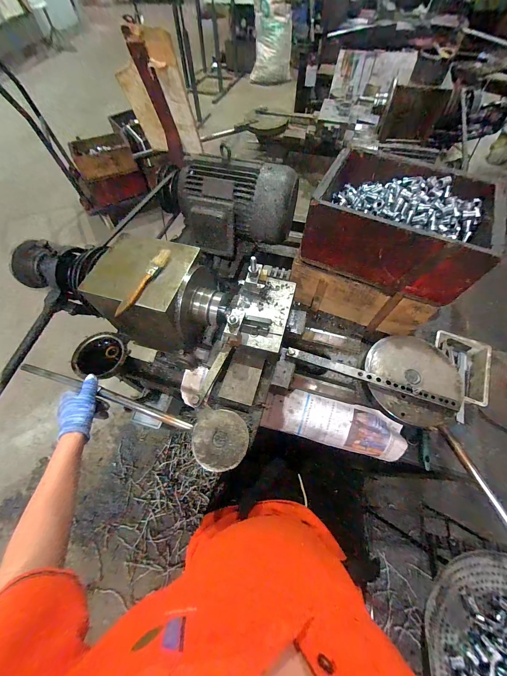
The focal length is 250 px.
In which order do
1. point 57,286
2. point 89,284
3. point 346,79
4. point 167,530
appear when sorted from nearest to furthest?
point 89,284 → point 57,286 → point 167,530 → point 346,79

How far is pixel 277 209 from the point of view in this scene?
610 mm

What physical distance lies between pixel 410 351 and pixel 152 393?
652 millimetres

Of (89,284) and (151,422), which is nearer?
(89,284)

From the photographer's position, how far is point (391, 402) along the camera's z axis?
1.571ft

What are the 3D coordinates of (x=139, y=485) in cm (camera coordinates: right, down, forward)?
(-53.5, 69.1, 114.8)

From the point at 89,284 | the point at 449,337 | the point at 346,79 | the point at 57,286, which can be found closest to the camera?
the point at 89,284

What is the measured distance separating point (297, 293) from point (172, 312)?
1.337 feet

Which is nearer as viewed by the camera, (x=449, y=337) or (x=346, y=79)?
(x=449, y=337)

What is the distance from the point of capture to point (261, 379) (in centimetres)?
49.6

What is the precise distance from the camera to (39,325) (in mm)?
490

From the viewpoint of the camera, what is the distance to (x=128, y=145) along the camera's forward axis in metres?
1.801

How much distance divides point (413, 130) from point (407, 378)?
955 millimetres

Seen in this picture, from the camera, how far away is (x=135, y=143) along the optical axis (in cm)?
172.6

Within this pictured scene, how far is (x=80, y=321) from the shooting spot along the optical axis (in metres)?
0.589

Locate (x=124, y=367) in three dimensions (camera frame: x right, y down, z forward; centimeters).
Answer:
(-33.7, 7.7, 64.3)

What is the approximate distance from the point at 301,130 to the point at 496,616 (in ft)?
5.255

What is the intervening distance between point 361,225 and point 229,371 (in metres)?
0.391

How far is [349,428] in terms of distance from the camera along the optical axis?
557mm

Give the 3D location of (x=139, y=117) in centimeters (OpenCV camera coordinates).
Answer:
(-35.4, -68.6, 76.3)

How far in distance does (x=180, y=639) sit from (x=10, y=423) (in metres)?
1.423

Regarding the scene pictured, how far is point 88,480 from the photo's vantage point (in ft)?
3.759

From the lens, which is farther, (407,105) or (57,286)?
(407,105)
